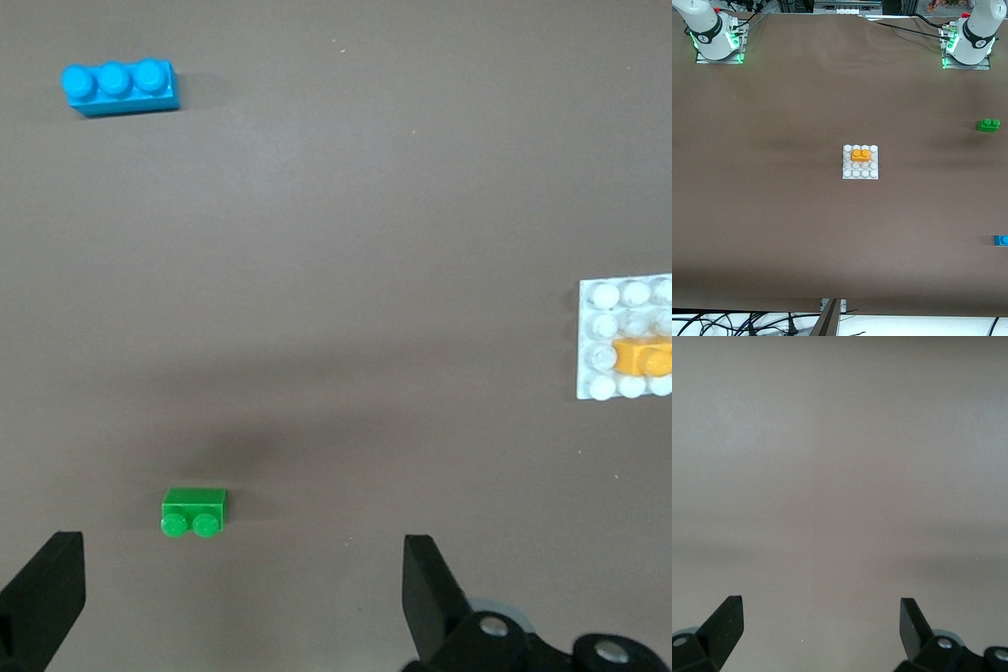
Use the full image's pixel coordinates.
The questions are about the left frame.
How far does the arm still need to advance before the fingertips are even with the green brick at pixel x=193, y=513? Tell me briefly.
=> Looks like 37.6 cm.
How far should I advance the hand so its fingertips are level with the blue brick at pixel x=120, y=88? Tell me briefly.
=> About 32.3 cm.
Gripper-frame vertical error to the blue brick at pixel x=120, y=88? Tell me briefly.
=> Estimate: 25.3 cm up.
